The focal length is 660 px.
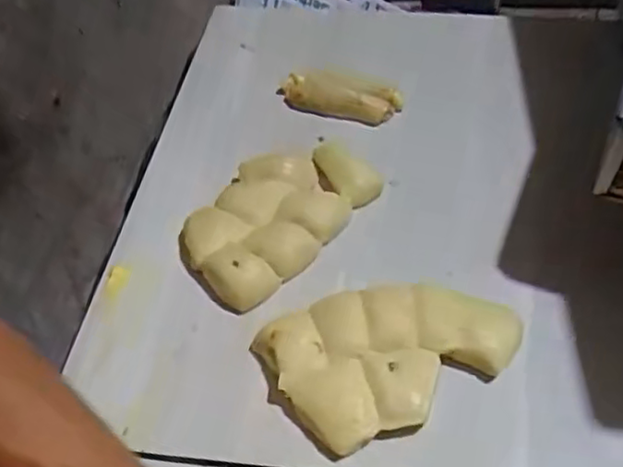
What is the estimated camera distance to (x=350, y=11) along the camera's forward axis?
1430 mm

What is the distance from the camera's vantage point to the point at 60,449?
0.994 feet

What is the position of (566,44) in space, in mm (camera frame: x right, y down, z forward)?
(284, -209, 750)

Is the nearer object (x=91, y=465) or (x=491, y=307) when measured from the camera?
(x=91, y=465)

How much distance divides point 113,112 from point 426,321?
0.896 m

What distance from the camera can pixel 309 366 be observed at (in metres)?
0.391

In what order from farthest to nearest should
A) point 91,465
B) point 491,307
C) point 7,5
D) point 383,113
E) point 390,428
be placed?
1. point 7,5
2. point 383,113
3. point 491,307
4. point 390,428
5. point 91,465

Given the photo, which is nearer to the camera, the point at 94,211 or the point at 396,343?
the point at 396,343

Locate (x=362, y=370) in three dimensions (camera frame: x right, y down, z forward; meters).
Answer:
(0.030, 0.082, 0.389)

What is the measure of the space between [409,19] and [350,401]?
3.235 ft

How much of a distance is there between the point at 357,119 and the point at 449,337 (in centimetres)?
24.4

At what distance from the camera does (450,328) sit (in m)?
0.408

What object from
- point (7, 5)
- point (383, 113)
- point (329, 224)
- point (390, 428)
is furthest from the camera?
point (7, 5)

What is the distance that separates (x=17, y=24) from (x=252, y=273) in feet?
2.497

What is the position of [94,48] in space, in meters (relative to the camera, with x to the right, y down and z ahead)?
(-0.367, -0.311, 1.133)

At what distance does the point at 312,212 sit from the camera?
0.477 m

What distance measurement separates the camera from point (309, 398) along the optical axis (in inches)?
14.98

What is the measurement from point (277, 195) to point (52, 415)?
24.3 cm

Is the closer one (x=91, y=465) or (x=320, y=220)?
(x=91, y=465)

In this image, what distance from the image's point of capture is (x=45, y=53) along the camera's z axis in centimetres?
108.5

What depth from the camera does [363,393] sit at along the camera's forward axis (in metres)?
0.379

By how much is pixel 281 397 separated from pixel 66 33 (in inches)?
35.36

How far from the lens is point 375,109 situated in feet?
1.886
